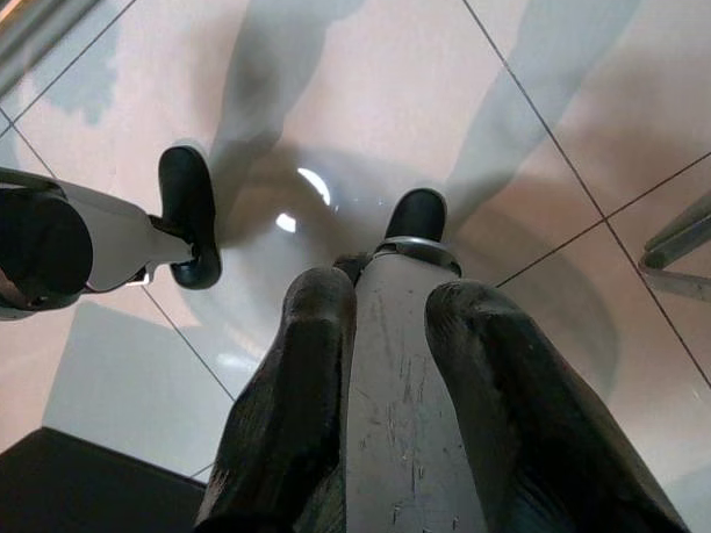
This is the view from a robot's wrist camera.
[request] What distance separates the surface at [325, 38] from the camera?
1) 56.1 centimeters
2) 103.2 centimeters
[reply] 1
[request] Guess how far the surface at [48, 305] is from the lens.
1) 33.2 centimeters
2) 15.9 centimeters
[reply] 1
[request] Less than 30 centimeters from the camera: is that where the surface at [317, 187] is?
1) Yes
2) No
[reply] 2
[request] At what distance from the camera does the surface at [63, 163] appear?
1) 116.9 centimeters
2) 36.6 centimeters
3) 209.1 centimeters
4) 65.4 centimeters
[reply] 4
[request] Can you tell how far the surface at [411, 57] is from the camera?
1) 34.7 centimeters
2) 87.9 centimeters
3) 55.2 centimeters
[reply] 3
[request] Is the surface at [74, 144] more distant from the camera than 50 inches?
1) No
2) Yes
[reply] 1
